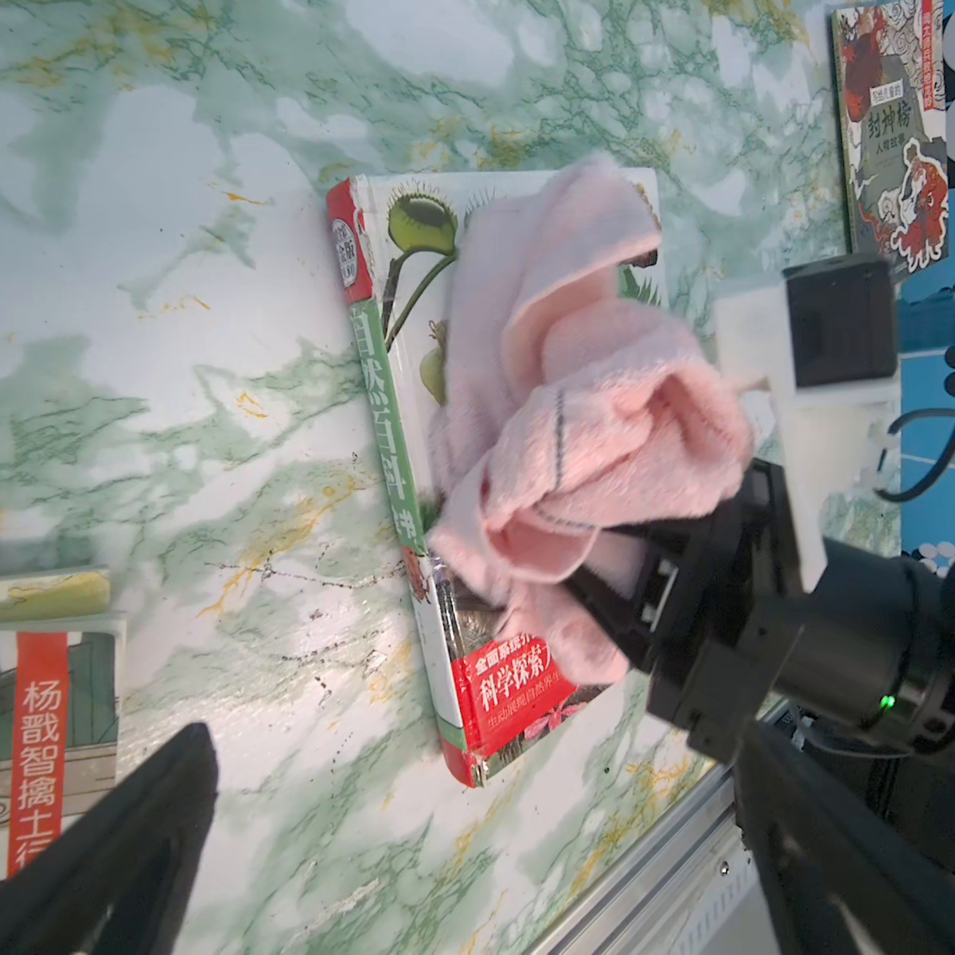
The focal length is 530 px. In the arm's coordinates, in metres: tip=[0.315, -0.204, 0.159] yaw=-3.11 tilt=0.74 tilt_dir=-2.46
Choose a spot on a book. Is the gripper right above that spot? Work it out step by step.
Book: at (500, 691)
Where the gripper would land: (254, 572)
Offset right in the picture ≈ 0.104 m
Offset up in the picture ≈ -0.063 m
Picture right, in the arm's axes = (cos(yaw), sin(yaw)) = (cos(-3.11), sin(-3.11)) = (-1.000, -0.032)
Picture up, in the arm's axes = (-sin(yaw), cos(yaw)) = (0.032, -1.000)
Move = offset right · picture right + offset up · picture up = 0.104 · (-1.000, -0.032) + (-0.063) · (0.032, -1.000) = (-0.106, 0.060) m
Target = tip + move = (0.315, -0.204) + (-0.106, 0.060) = (0.209, -0.144) m
Distance to move = √((-0.106)² + 0.060²) = 0.122 m
Lined up (within 0.02 m)? 0.122 ≥ 0.02, so no
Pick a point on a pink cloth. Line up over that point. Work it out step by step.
Pink cloth: at (591, 426)
Where the gripper would land: (254, 572)
Offset right in the picture ≈ 0.079 m
Offset up in the picture ≈ 0.054 m
Picture right, in the arm's axes = (cos(yaw), sin(yaw)) = (cos(-3.11), sin(-3.11)) = (-1.000, -0.032)
Picture up, in the arm's axes = (-sin(yaw), cos(yaw)) = (0.032, -1.000)
Move = offset right · picture right + offset up · picture up = 0.079 · (-1.000, -0.032) + 0.054 · (0.032, -1.000) = (-0.077, -0.057) m
Target = tip + move = (0.315, -0.204) + (-0.077, -0.057) = (0.238, -0.261) m
Distance to move = √((-0.077)² + (-0.057)²) = 0.096 m
Lined up to begin with (within 0.02 m)? 0.096 ≥ 0.02, so no
